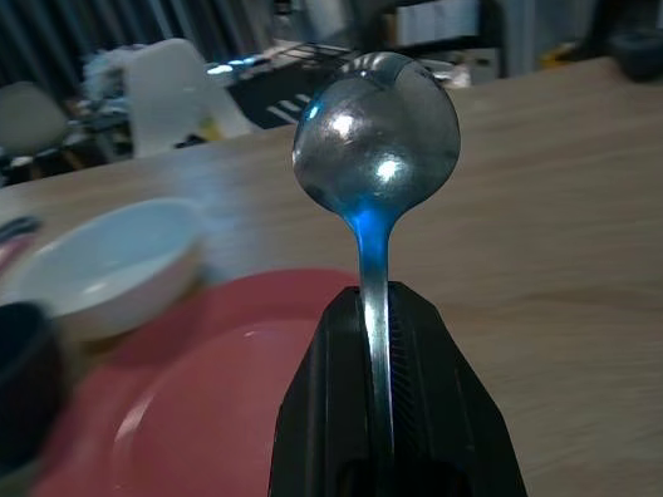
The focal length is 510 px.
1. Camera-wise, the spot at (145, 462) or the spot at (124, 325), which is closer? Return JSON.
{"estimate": "spot at (145, 462)"}
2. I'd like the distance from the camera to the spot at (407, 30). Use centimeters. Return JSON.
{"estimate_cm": 140.1}
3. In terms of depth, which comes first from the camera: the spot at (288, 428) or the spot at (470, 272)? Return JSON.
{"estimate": "spot at (288, 428)"}
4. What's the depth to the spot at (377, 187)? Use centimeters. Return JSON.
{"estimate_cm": 11.8}
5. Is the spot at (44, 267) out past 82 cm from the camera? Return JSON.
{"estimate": false}
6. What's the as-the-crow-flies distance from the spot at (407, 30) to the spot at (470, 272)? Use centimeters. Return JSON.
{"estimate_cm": 123.7}
